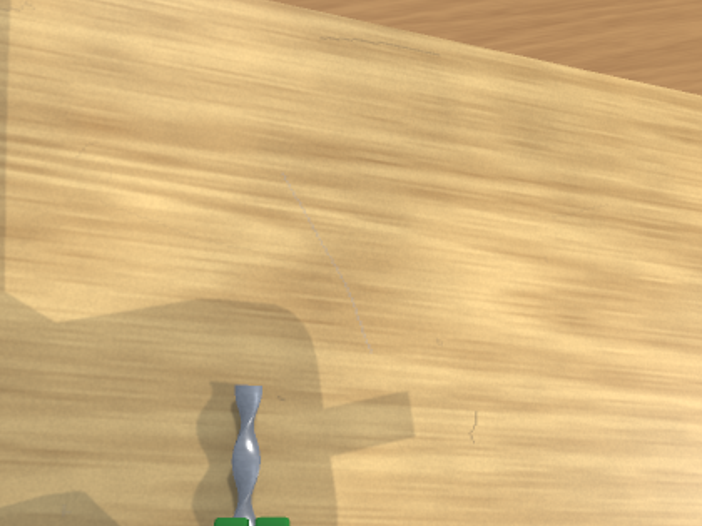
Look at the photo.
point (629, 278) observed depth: 21.8 cm
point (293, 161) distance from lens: 18.8 cm
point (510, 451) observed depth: 19.3 cm
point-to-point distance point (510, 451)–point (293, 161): 9.3 cm
